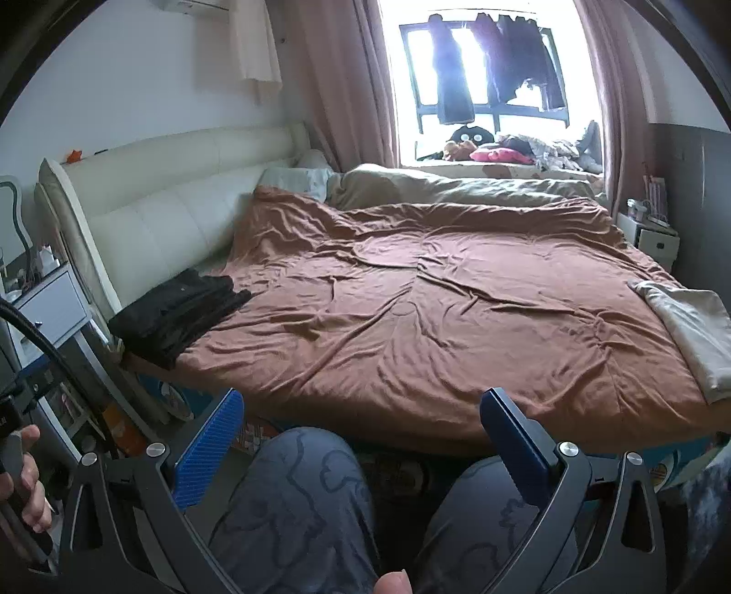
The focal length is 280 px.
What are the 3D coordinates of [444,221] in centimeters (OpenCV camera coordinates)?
(31.4, -34.7, 106.4)

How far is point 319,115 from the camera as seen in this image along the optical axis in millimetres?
1609

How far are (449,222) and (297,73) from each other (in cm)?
156.7

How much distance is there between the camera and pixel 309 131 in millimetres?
1704

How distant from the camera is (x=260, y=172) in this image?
1419mm

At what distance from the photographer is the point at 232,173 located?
3.991 feet

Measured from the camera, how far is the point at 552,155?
152.3 centimetres

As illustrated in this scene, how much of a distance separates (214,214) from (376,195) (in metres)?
0.749

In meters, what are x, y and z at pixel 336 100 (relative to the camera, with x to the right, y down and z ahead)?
(-0.177, -1.375, 1.528)

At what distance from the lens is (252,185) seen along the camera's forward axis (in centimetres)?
135.2

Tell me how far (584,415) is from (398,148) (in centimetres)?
181.4

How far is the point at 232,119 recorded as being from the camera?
1.243m

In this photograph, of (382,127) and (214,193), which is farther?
(382,127)

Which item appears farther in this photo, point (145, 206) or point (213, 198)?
point (213, 198)

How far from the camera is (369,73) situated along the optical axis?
1383 mm

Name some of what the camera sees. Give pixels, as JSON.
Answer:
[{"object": "pale folded cloth", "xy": [690, 334]}, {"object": "beige quilt", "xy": [457, 188]}, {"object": "window", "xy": [477, 76]}]

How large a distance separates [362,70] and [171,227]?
1482 mm
